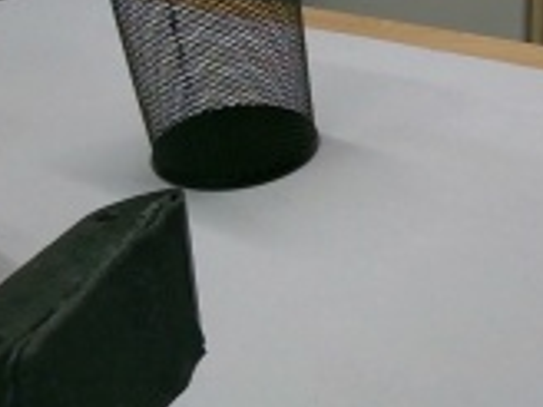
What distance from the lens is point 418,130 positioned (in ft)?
1.225

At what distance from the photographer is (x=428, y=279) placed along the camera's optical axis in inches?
10.48

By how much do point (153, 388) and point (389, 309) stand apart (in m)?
0.175

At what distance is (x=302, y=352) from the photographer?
9.64 inches

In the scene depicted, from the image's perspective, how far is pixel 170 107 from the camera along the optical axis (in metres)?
0.333

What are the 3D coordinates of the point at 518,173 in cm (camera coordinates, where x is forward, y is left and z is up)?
(32.2, -11.5, 1.4)

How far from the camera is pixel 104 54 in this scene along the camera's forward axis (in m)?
0.533

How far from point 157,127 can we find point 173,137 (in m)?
0.011

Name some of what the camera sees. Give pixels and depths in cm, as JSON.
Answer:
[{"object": "cup", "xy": [213, 61], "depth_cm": 31.6}]

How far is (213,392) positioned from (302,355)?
0.098ft

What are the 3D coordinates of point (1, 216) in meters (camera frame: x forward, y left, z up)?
(0.354, 0.115, -0.005)

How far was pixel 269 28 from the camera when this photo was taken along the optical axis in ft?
1.043

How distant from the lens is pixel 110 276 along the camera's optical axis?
0.081 metres

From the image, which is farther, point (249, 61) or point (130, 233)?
point (249, 61)

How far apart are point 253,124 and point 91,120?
0.450 feet

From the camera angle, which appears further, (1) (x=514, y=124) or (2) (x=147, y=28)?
(1) (x=514, y=124)

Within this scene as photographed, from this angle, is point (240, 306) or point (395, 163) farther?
point (395, 163)

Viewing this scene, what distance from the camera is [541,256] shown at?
266 mm
